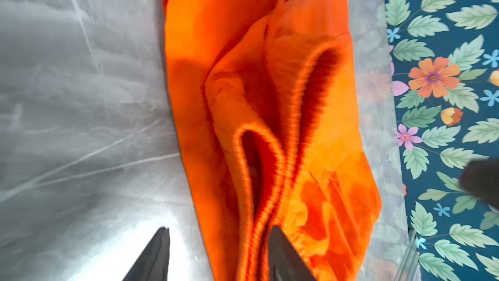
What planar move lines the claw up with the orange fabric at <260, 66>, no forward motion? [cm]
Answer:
2.9 right / 4.8 up
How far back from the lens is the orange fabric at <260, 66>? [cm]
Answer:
15.1
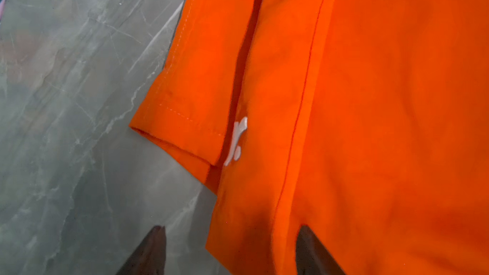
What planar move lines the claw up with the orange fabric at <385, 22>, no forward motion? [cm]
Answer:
8.6 right / 6.6 up
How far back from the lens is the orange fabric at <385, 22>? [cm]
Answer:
13.1
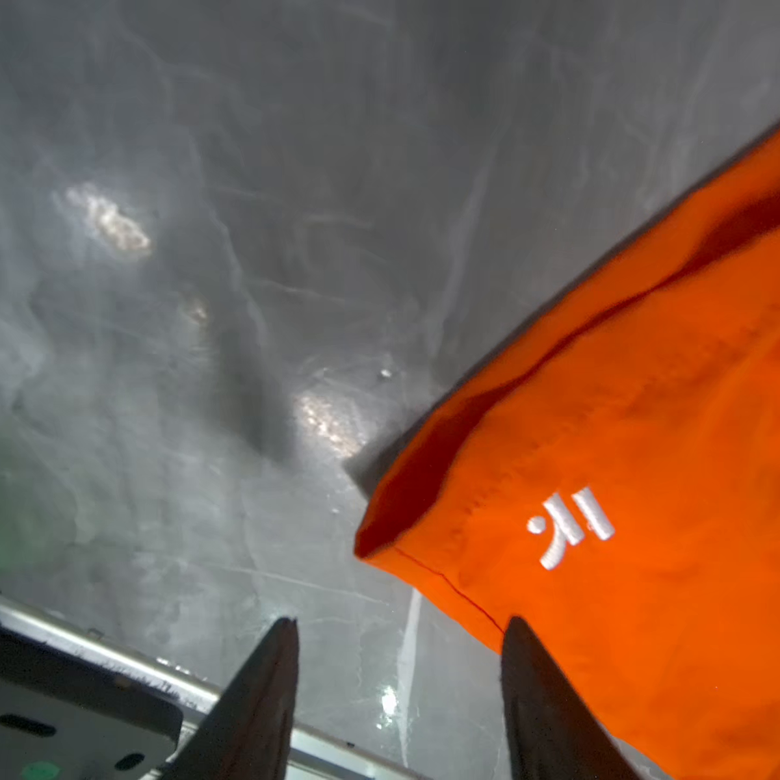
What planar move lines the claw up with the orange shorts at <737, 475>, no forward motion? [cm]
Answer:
10.6 right / 0.6 up
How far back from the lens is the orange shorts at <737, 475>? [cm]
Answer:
13.6
